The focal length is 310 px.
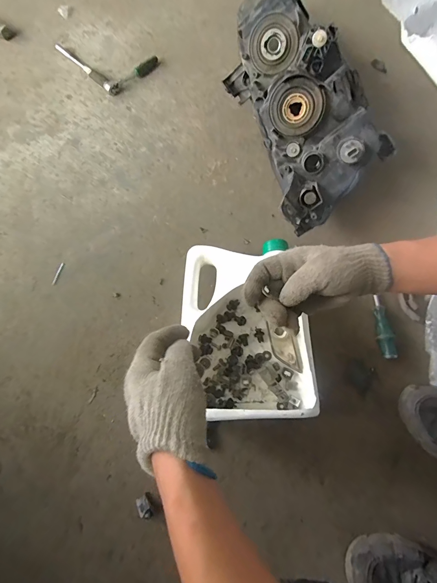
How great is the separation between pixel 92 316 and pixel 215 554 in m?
0.479

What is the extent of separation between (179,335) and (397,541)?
1.546 feet

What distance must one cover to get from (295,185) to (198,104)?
362mm

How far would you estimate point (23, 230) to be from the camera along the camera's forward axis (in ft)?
2.141

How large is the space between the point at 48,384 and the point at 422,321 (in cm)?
69.9

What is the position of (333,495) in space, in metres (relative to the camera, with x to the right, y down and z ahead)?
(0.190, 0.338, 0.519)

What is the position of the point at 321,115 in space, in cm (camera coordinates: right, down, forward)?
(18.2, -31.2, 55.5)

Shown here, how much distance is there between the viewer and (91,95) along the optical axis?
0.744 meters

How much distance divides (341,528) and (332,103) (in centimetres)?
71.0

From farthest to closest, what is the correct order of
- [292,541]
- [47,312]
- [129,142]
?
[129,142] → [47,312] → [292,541]

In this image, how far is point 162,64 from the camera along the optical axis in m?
0.758

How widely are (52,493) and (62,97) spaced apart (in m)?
0.837

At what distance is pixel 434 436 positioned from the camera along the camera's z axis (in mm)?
490

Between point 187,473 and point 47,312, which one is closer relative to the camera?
point 187,473

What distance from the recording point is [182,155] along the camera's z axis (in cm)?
70.5

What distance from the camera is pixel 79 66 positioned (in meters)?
0.758

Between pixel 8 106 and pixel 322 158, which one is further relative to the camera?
pixel 8 106

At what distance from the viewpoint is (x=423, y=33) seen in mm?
760

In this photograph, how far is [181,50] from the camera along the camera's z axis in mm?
771

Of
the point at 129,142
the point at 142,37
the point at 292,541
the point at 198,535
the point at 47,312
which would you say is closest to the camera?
the point at 198,535

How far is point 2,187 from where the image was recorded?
0.681 metres

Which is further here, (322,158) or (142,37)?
(142,37)

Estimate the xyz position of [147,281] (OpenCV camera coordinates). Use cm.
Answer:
(-14.1, -2.0, 62.1)
